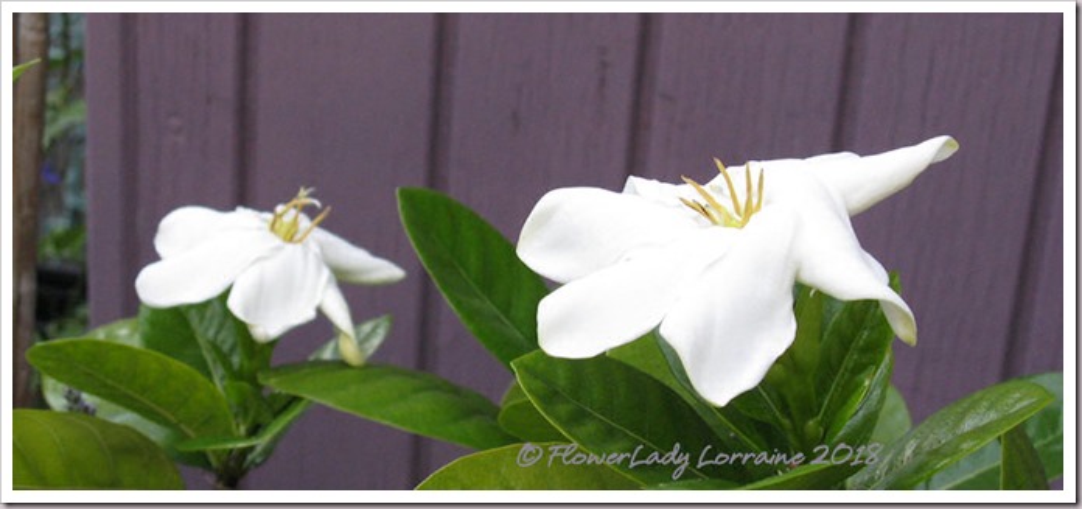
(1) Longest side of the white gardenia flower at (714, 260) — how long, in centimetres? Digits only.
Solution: 9.5
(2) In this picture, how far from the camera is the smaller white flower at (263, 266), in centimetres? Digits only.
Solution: 45.1
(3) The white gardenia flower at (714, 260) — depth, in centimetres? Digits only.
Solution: 36.6
